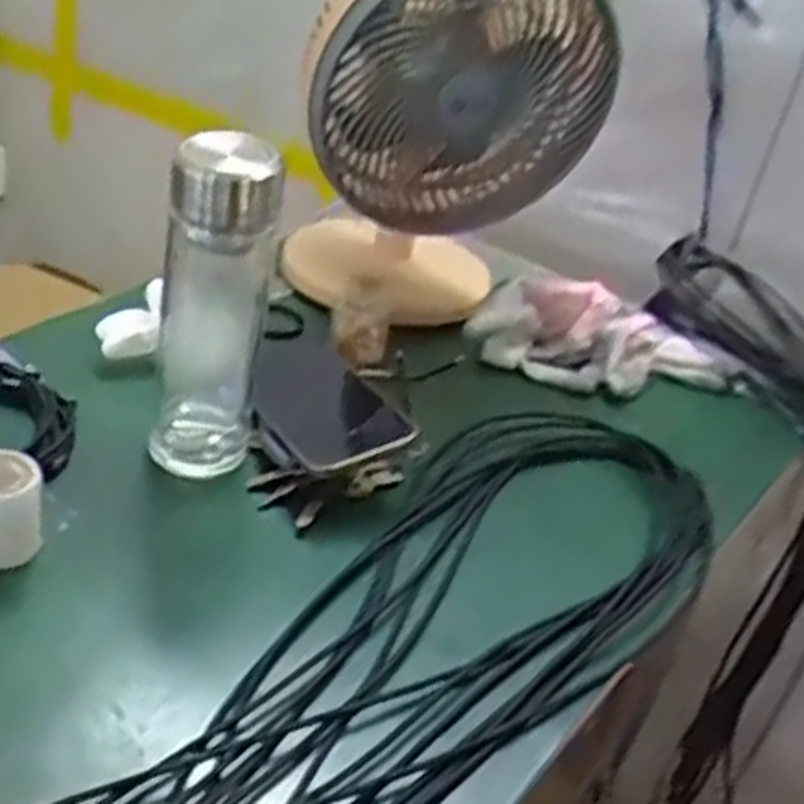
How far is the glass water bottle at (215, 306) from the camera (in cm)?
66.0
